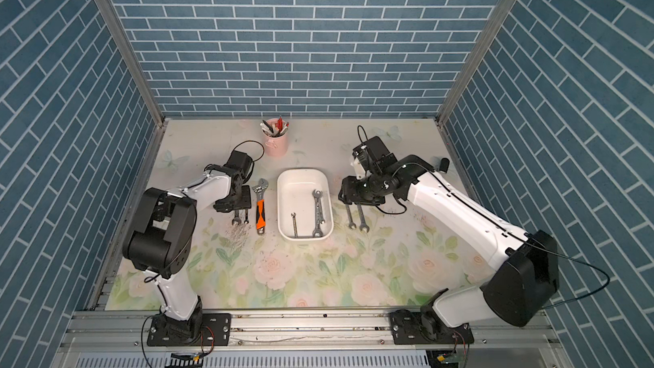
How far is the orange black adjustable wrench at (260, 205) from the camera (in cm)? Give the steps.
True size ≈ 18.6 cm
Opposite edges: (258, 232), (261, 178)
Size in the image = √((261 − 258)² + (232 − 178)²) = 54 px
Focal length ≈ 300 px
Depth = focal length × true size ÷ size in the image = 300 × 18.6 ÷ 54 = 103.3 cm
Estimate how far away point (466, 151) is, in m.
1.12
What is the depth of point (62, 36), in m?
0.73
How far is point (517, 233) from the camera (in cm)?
45.2
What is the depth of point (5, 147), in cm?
58.5
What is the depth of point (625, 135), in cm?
58.5
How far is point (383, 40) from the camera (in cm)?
99.7
